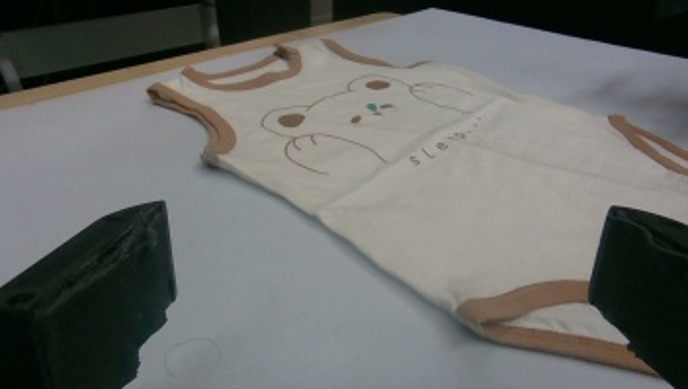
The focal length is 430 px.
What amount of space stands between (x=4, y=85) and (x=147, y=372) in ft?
5.579

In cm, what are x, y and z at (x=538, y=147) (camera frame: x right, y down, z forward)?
(14.4, -3.5, 31.4)

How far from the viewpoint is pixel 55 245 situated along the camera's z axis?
21.4cm

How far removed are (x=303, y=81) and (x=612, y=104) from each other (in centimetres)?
28.8

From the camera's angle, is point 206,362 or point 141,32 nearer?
point 206,362

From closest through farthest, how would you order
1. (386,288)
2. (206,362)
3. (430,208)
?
1. (206,362)
2. (386,288)
3. (430,208)

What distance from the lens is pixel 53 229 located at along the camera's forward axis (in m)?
0.224

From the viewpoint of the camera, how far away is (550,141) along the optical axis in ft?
1.057

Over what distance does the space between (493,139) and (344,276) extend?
0.186 meters

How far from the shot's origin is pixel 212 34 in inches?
72.58

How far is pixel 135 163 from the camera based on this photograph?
282 mm

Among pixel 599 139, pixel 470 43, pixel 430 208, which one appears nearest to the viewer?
pixel 430 208

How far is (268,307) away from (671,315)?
0.487 ft

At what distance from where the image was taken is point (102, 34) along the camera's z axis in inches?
62.99

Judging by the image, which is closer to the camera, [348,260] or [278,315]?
[278,315]

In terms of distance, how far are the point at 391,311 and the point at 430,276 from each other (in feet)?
0.096

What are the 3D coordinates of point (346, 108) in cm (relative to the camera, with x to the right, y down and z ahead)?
(0.2, -7.3, 36.3)

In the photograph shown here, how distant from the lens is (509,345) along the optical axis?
172 mm

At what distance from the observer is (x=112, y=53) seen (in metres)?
1.659

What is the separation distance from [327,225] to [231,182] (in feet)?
0.244

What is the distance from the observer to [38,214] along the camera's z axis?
235 millimetres

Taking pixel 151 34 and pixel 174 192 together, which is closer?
pixel 174 192

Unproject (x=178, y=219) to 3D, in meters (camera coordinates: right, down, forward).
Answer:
(-0.092, 0.014, 0.234)
